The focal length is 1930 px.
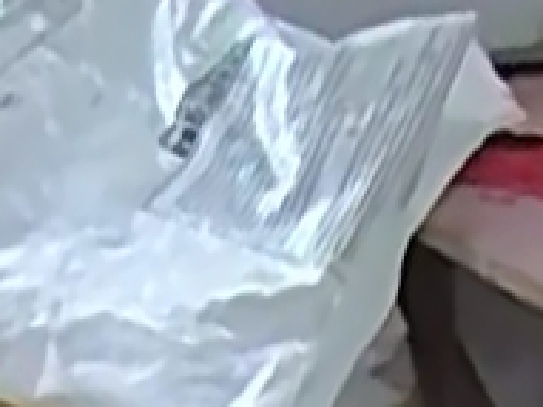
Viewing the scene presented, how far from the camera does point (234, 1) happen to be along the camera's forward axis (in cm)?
150.4

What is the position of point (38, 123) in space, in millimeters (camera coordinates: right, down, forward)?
(-160, -54, 1331)

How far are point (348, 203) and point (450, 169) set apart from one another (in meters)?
0.141

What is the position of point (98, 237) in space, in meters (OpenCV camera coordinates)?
(-0.111, 0.022, 1.243)

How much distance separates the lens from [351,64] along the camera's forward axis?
140.0cm

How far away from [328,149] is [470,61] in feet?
0.884

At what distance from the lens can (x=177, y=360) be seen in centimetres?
121.7

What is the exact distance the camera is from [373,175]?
1330 mm

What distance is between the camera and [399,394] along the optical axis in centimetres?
163.6

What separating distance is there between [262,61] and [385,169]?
0.145 metres

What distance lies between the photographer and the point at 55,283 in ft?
3.940

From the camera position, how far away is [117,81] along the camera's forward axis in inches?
53.98

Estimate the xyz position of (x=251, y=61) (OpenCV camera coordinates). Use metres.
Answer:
(-0.015, -0.104, 1.427)

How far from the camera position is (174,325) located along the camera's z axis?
47.93 inches

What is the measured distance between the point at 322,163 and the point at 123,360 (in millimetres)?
248

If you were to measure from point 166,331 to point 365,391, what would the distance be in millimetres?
405

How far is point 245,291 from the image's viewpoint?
1235 millimetres

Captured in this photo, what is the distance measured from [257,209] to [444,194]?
0.143 metres
